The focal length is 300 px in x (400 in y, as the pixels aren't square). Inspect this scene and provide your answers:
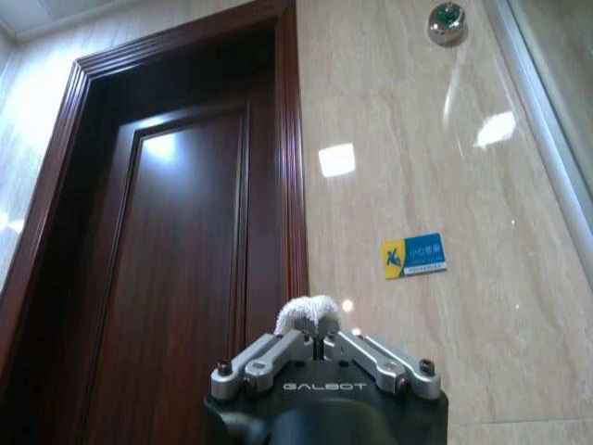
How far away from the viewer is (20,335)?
753 mm

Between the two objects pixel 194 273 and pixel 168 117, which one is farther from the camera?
pixel 168 117

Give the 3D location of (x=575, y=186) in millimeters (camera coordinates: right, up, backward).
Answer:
(525, 58, -561)

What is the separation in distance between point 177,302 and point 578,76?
101.1 cm

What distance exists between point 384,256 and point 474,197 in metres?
0.215

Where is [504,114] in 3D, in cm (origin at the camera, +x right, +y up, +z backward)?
(46.9, 19.4, -67.6)

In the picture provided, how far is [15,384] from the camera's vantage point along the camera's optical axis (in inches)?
28.68

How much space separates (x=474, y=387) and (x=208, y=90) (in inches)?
39.10

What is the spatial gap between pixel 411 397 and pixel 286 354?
0.061 m

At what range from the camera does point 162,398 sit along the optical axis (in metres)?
0.726

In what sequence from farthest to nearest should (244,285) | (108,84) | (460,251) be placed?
1. (108,84)
2. (244,285)
3. (460,251)

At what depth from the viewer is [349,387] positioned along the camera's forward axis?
0.130 meters

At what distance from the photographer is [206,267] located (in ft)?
2.690

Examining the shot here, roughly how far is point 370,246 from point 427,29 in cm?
50.0

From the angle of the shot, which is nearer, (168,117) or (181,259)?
(181,259)

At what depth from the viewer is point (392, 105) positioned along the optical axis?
747mm

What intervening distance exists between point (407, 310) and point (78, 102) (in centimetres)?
113.5

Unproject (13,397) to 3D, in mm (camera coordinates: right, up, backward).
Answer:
(-699, -311, -723)

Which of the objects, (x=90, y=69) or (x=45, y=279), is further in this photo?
(x=90, y=69)

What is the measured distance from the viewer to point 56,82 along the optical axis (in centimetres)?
108.7

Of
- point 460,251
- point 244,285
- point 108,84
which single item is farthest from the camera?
point 108,84

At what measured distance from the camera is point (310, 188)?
2.352 feet

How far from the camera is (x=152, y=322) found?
80.0 centimetres
